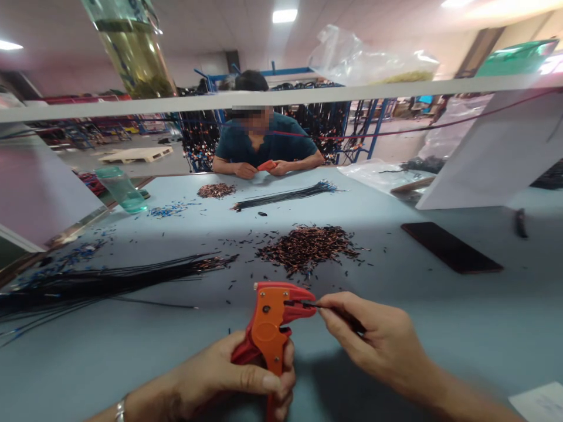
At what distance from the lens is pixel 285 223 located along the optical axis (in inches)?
19.55

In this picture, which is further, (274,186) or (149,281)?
(274,186)

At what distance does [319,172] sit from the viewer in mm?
837

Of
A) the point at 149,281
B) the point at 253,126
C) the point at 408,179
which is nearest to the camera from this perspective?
the point at 149,281

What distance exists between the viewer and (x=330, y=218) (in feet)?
1.709

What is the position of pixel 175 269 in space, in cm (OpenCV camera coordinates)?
(-21.2, 15.5, 34.9)

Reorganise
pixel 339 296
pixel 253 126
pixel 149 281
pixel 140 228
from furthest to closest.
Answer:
pixel 253 126 > pixel 140 228 > pixel 149 281 > pixel 339 296

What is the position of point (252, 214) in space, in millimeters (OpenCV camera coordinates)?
(-86, 15, 538)

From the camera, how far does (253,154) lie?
897 mm

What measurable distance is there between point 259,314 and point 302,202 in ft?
1.492

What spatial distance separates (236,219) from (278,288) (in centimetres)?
34.9

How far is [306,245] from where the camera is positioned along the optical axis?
0.415 metres

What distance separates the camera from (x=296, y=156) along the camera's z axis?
2.915 feet

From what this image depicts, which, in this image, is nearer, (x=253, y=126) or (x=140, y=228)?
(x=140, y=228)

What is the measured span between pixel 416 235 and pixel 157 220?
680mm

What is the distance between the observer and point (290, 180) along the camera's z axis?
0.765m

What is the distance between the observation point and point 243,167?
70.5 centimetres

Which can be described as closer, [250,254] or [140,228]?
[250,254]

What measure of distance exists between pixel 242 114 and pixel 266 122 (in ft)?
0.348

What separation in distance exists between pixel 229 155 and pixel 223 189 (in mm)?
329

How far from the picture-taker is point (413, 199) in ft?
1.899

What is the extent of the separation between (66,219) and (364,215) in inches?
32.00

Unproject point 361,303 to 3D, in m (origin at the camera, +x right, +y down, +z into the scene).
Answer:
(0.079, 0.123, 0.192)
